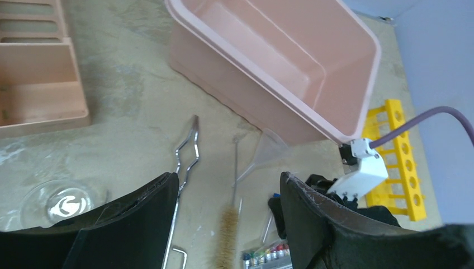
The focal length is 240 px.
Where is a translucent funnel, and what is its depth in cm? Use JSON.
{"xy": [272, 151], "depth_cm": 42.5}
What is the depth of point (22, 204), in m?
0.262
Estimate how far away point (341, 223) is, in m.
0.071
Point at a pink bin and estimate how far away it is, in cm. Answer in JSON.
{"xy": [280, 56], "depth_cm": 47.1}
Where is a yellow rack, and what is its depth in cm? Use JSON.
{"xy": [380, 197], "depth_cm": 50.9}
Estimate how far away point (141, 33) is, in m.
0.362
